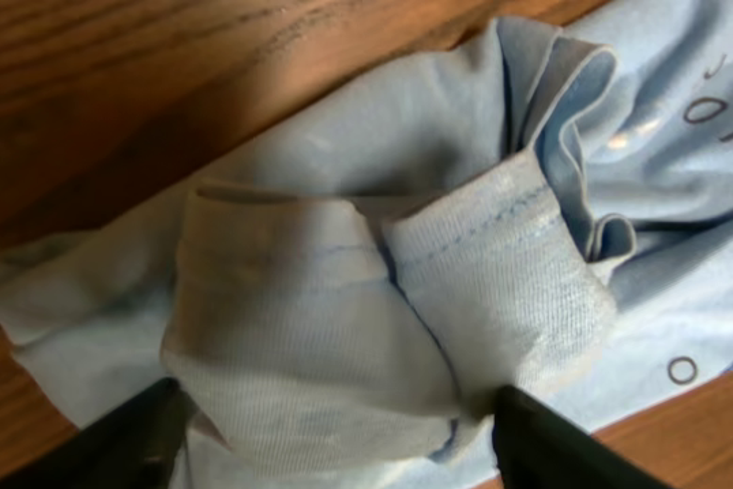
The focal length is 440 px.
left or right for the grey garment located at (402, 240)

right

